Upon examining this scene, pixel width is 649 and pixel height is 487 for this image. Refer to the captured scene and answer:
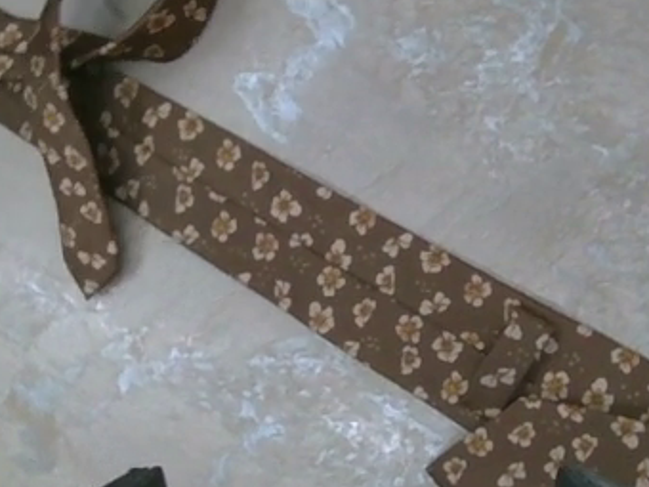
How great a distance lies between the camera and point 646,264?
0.986 feet

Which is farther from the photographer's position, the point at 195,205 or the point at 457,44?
the point at 195,205

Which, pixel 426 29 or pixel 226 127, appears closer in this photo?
pixel 426 29

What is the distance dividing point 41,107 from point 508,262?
20.2cm

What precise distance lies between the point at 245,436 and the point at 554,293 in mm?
140

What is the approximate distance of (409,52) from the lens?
319 millimetres

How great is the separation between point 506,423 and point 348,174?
0.373 feet

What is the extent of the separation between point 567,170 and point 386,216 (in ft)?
0.233

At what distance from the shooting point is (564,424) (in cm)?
30.1

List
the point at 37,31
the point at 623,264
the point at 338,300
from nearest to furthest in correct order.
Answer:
1. the point at 623,264
2. the point at 338,300
3. the point at 37,31

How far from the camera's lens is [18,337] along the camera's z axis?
1.223 feet

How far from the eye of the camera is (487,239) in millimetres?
316

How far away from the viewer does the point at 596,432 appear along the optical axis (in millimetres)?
297

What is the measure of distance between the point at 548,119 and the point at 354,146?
0.075 m

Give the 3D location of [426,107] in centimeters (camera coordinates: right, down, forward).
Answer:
(4.0, -5.2, 31.9)

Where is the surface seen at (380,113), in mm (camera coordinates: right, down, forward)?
(22, -50, 324)

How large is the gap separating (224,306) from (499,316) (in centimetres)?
11.3

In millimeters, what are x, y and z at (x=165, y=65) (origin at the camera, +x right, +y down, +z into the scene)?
(-65, -73, 346)

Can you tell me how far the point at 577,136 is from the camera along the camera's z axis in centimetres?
30.5

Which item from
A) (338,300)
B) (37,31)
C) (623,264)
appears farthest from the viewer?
(37,31)

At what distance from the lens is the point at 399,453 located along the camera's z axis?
33.0 cm

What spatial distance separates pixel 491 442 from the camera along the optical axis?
31.2cm
